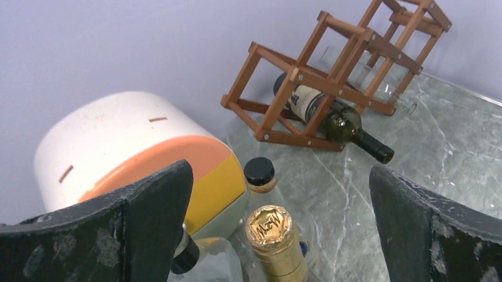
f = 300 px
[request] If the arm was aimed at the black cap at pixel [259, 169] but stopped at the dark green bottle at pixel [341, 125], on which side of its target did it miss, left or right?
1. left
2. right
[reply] 2
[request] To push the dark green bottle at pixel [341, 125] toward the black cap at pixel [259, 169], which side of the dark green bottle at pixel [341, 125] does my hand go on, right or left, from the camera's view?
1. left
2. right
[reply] 2
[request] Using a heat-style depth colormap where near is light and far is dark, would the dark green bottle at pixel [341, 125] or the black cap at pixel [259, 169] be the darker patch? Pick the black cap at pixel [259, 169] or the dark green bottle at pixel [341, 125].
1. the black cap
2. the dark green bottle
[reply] 2
